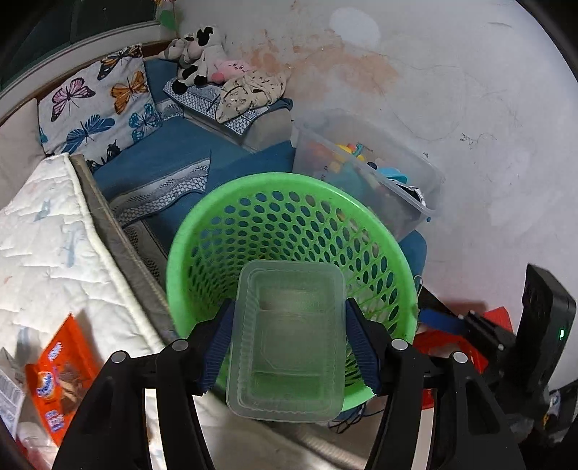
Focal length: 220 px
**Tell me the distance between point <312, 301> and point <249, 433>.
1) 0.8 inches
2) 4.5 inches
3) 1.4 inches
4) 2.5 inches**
2) 4.5 inches

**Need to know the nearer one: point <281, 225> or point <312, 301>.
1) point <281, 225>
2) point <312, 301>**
2) point <312, 301>

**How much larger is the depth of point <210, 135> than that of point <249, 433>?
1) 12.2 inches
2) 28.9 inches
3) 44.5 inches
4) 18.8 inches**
2) 28.9 inches

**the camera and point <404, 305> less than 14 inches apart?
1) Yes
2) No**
1) Yes

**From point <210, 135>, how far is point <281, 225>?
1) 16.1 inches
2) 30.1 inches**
2) 30.1 inches

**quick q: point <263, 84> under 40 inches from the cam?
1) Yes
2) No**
1) Yes

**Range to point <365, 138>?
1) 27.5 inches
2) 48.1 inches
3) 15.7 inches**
1) 27.5 inches

